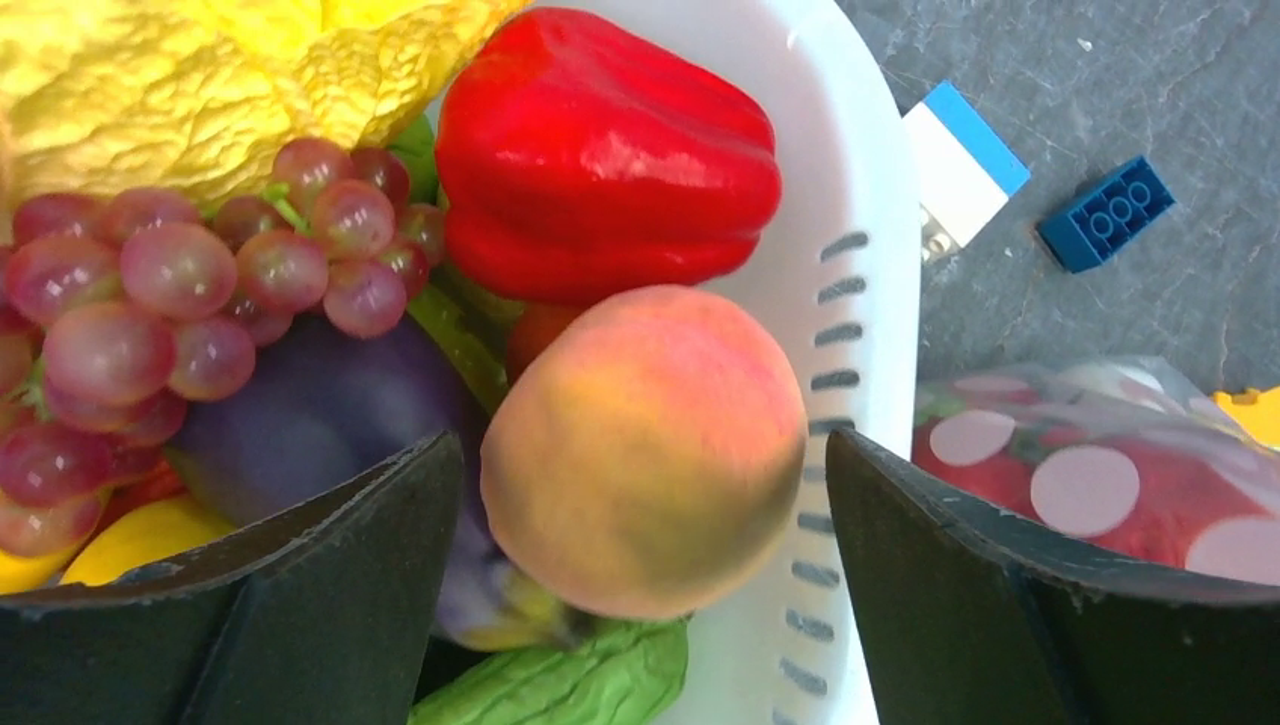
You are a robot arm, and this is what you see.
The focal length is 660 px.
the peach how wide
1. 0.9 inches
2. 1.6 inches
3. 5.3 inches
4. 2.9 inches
4

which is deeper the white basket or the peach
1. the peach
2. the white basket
2

